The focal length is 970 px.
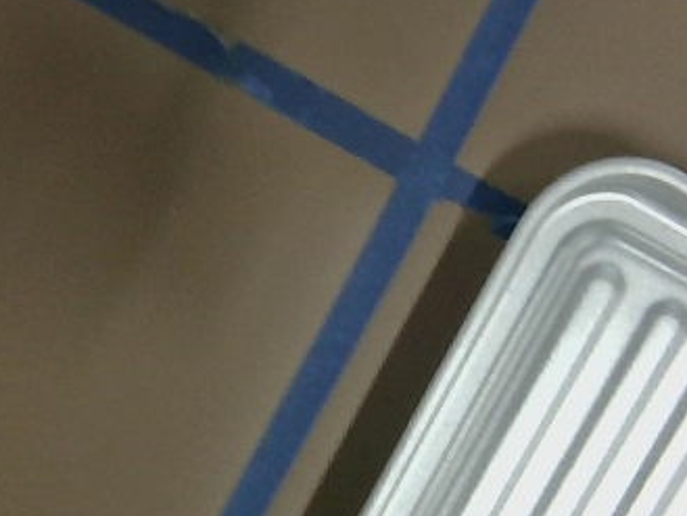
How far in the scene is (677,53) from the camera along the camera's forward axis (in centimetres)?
23.2

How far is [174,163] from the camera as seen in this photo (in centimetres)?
22.4

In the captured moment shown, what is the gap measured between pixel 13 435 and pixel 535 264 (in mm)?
131

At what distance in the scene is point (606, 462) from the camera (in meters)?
0.245

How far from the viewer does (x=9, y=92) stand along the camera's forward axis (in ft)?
0.716

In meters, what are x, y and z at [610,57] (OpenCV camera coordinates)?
(0.063, -0.047, 0.231)

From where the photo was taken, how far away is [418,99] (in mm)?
227

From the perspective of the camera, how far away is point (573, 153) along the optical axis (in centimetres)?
23.3

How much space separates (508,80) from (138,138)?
0.086 metres

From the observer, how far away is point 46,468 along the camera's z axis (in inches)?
9.16

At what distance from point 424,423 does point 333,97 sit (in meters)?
0.080

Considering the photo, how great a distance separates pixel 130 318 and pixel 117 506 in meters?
0.047

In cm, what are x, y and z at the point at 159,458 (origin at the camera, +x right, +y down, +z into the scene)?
(-4.5, 4.9, 23.5)

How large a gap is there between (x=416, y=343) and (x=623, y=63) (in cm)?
8.3

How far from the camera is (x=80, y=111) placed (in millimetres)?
220

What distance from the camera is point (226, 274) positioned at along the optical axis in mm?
230

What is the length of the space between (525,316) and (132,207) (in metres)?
0.097

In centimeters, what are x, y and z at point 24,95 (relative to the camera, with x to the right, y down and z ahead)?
(-7.1, -3.6, 21.9)
